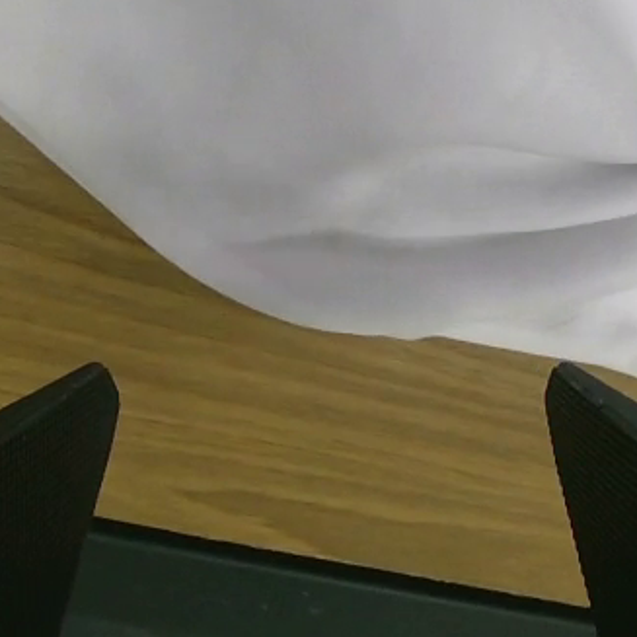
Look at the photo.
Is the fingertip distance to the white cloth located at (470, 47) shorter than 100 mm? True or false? True.
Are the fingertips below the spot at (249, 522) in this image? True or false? False.
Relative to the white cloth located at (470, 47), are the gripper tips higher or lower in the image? Lower.
